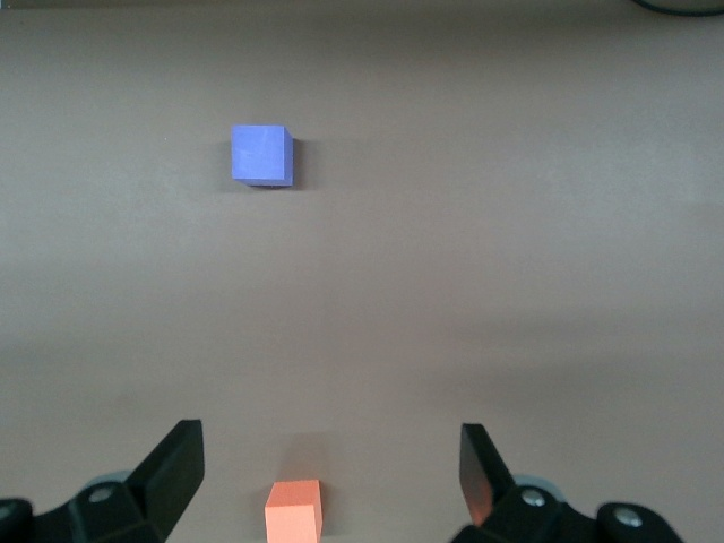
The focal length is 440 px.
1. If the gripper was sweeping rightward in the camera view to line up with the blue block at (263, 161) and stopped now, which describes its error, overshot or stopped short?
overshot
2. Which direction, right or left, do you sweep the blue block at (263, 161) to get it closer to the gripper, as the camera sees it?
right
